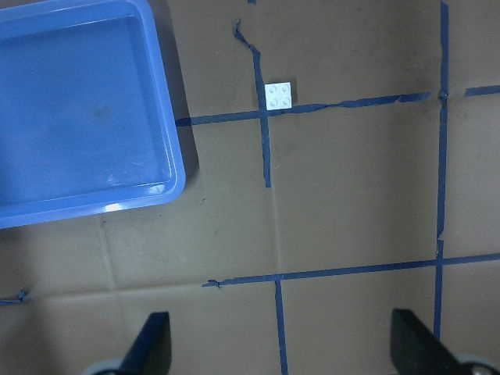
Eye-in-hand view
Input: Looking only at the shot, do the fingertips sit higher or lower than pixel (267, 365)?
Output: higher
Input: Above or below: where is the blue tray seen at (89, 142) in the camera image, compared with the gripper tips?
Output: above
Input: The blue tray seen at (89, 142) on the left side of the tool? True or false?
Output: true
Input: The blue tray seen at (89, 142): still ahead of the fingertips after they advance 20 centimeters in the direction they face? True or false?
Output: true
